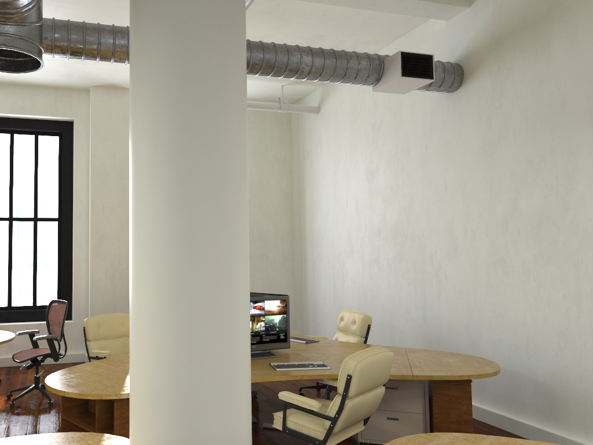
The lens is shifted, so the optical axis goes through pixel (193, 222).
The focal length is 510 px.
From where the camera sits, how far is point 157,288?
201 cm

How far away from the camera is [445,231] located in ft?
18.8

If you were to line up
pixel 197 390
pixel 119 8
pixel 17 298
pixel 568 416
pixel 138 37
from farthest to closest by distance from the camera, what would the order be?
pixel 17 298, pixel 119 8, pixel 568 416, pixel 138 37, pixel 197 390

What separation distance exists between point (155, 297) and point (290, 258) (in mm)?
7577

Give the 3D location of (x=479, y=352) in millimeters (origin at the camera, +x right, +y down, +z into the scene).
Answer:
(2936, 1329, 5273)

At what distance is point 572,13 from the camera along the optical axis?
436cm

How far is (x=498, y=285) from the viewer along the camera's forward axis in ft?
16.6

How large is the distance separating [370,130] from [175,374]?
19.8 ft

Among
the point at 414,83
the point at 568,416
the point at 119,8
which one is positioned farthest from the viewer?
the point at 119,8

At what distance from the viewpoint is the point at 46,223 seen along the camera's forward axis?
49.1 feet

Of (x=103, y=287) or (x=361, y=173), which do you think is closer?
(x=361, y=173)

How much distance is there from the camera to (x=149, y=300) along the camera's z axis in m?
2.03

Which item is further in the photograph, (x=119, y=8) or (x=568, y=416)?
(x=119, y=8)

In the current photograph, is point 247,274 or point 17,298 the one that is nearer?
point 247,274

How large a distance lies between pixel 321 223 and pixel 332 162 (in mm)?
1017

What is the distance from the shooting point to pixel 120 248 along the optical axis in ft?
27.2

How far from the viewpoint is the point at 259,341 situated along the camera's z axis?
4.88 meters

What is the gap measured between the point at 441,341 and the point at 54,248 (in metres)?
11.5

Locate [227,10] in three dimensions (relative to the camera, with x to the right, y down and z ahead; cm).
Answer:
(14, -87, 211)

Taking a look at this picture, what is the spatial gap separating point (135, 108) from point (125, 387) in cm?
233

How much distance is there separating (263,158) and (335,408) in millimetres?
6299

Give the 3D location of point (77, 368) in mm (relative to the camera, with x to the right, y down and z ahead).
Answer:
(-995, 1248, 4382)

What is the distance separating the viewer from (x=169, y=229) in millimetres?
2006
